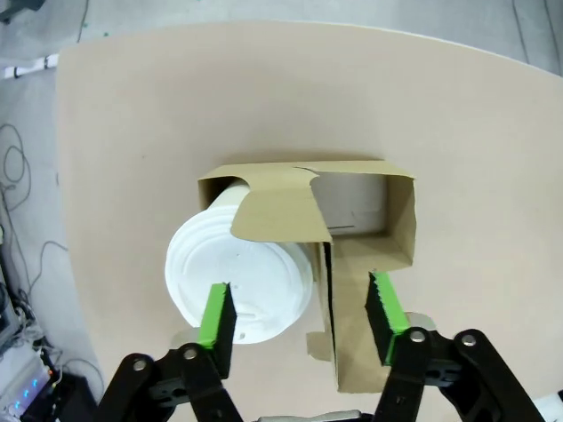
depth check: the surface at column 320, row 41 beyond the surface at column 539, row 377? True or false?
false
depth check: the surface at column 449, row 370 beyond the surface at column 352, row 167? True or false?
false
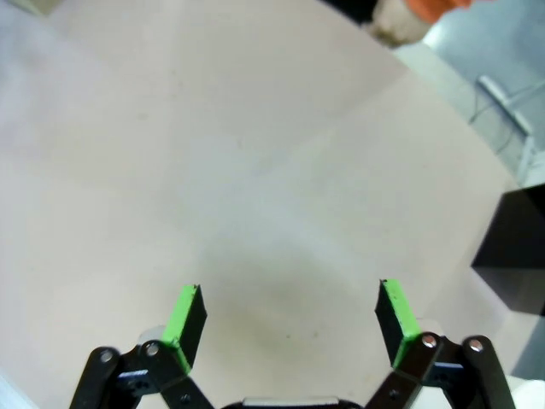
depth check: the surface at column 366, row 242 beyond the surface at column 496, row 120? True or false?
false
